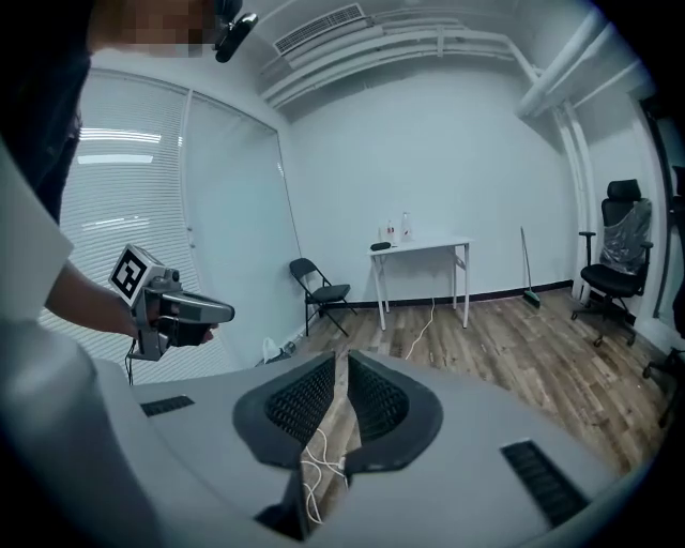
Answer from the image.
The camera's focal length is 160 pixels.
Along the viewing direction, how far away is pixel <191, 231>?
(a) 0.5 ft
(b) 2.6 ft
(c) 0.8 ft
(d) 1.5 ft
(b)
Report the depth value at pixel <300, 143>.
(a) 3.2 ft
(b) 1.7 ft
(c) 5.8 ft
(c)
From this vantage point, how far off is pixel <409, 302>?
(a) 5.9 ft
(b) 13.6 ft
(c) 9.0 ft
(a)
